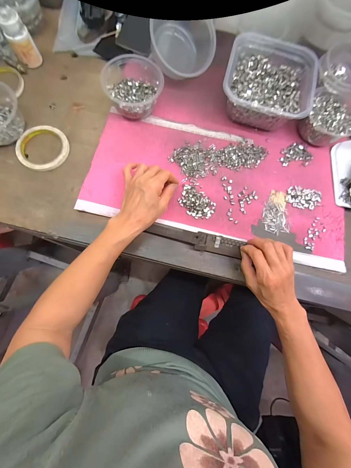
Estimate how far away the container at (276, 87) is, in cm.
43.8
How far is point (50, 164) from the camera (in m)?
0.416
